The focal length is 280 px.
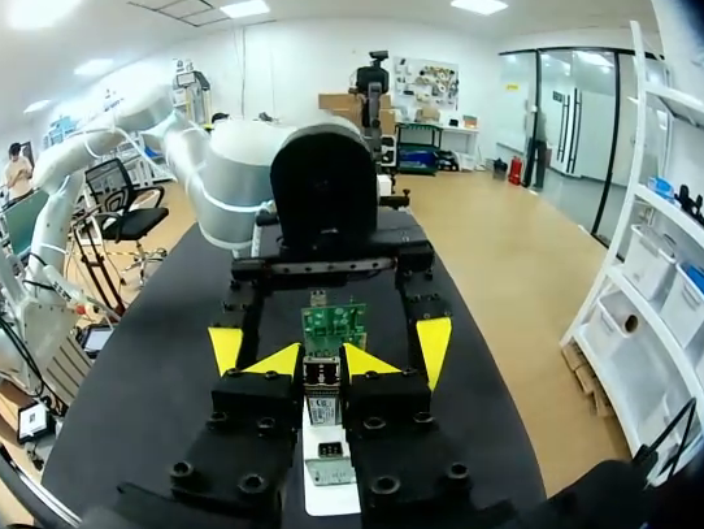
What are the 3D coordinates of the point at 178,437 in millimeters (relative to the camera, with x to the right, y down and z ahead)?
(-219, 232, 252)

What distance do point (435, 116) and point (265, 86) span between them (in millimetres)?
2655

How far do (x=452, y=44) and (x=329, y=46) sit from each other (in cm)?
195.0

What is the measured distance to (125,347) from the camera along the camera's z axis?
1.170 feet

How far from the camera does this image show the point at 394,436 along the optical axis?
6.7cm

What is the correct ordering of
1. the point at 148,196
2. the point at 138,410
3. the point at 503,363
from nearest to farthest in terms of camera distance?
1. the point at 138,410
2. the point at 503,363
3. the point at 148,196

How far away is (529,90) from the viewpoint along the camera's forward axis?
115.15 inches

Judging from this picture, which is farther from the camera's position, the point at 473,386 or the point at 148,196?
the point at 148,196

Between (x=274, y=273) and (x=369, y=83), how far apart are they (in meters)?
2.417

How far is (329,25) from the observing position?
9.350 feet

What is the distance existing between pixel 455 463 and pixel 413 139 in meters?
4.389

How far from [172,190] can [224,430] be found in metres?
4.385

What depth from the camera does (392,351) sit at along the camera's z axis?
401mm

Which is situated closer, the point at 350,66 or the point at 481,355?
the point at 481,355

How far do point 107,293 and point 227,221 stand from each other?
1.987 meters

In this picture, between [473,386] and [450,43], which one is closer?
[473,386]

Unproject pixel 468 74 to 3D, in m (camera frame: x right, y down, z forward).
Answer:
(1.932, -2.978, 3.336)

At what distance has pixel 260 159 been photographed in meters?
0.264

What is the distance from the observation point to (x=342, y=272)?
0.604 feet

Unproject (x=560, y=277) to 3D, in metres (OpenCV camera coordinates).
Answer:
(1.669, 0.131, 1.731)

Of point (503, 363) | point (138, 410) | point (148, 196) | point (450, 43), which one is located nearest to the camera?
point (138, 410)

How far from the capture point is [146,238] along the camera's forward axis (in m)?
2.179

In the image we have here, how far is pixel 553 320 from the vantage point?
1385mm
